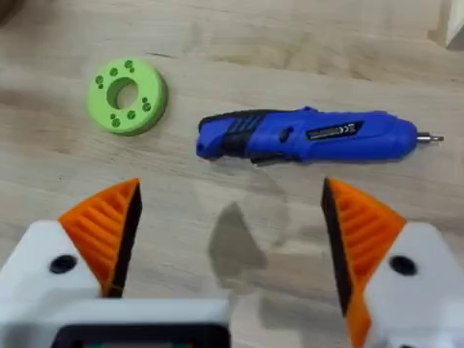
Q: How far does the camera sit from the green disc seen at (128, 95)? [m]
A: 0.41 m
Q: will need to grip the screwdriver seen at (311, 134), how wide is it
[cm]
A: 4 cm
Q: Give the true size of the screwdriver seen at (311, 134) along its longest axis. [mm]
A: 201 mm
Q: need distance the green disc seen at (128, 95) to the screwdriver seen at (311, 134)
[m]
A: 0.22 m
